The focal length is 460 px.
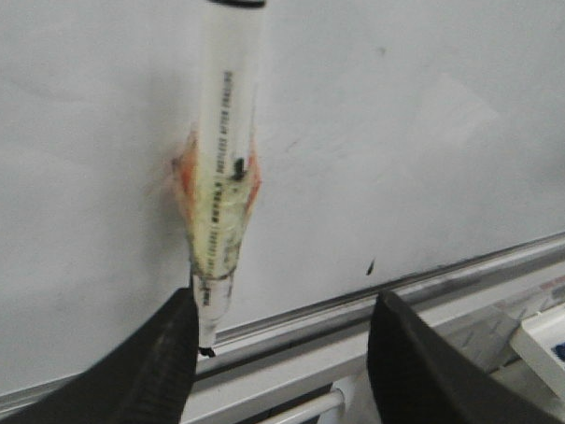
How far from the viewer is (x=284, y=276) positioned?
0.699 feet

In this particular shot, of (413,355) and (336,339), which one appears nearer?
(413,355)

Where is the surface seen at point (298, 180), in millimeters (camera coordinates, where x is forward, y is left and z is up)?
(181, -6, 12)

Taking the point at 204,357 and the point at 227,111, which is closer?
the point at 227,111

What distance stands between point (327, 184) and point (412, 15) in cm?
7.1

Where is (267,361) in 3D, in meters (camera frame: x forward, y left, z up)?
(0.255, 0.008, -0.081)

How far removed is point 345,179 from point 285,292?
6.3cm

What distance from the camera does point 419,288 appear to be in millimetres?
282

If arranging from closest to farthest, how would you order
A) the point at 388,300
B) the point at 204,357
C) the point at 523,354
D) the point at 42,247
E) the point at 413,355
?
the point at 413,355 < the point at 388,300 < the point at 42,247 < the point at 204,357 < the point at 523,354

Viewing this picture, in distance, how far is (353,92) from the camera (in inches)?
6.66

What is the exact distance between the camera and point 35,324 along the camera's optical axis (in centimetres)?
15.8

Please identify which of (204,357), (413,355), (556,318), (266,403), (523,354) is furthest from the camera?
(556,318)

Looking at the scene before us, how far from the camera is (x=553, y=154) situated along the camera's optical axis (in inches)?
11.03

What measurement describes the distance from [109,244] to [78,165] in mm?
32

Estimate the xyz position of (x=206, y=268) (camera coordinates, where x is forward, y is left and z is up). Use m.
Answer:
(0.149, 0.024, -0.018)

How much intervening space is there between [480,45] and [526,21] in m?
0.027

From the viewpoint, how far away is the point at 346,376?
0.314 meters

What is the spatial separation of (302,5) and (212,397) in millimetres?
195

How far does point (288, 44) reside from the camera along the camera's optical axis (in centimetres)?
14.4

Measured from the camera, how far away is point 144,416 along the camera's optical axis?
0.072 metres

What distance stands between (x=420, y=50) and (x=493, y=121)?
0.248 feet

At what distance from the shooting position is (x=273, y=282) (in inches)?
8.30

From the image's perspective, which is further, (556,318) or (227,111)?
(556,318)
